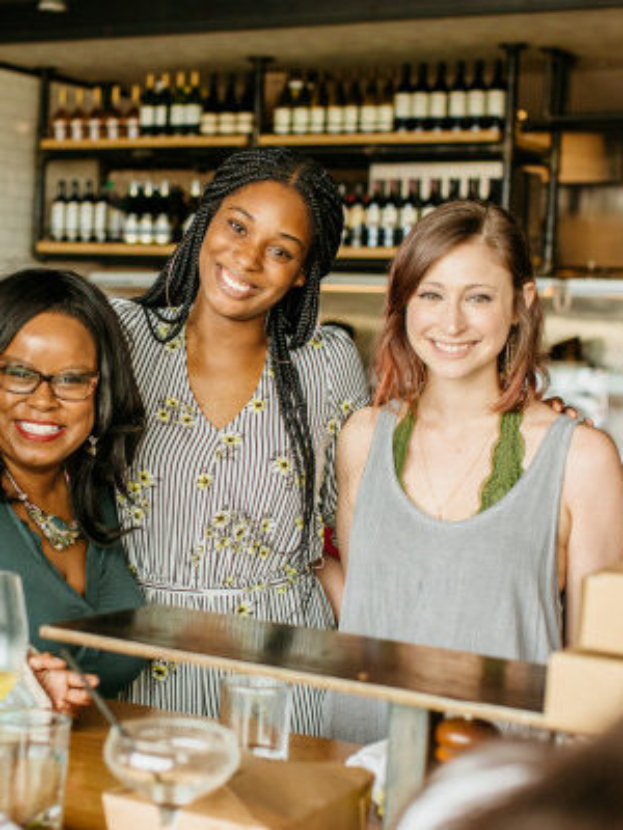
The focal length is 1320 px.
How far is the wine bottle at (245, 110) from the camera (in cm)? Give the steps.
Opposite edges: (247, 76), (244, 135)
True span ≈ 30.6 cm
Apparent span = √((247 - 244)² + (135 - 76)²) = 59 px
Distance from the camera = focal length × true span / apparent span = 1320 × 30.6 / 59 = 684.6 cm
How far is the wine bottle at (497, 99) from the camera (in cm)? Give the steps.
Opposite edges: (498, 59), (494, 129)
True span ≈ 32.3 cm
Apparent span = √((498 - 494)² + (129 - 59)²) = 70 px
Distance from the camera = focal length × true span / apparent span = 1320 × 32.3 / 70 = 609.1 cm
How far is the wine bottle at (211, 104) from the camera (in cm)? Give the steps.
Opposite edges: (213, 76), (208, 135)
True span ≈ 31.1 cm
Apparent span = √((213 - 208)² + (135 - 76)²) = 59 px
Distance from the camera = focal length × true span / apparent span = 1320 × 31.1 / 59 = 695.8 cm
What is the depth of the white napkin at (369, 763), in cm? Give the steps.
Opposite edges: (380, 739), (377, 814)
True span ≈ 9.5 cm
Apparent span = √((380 - 377)² + (814 - 739)²) = 75 px
Distance from the camera = focal length × true span / apparent span = 1320 × 9.5 / 75 = 167.2 cm
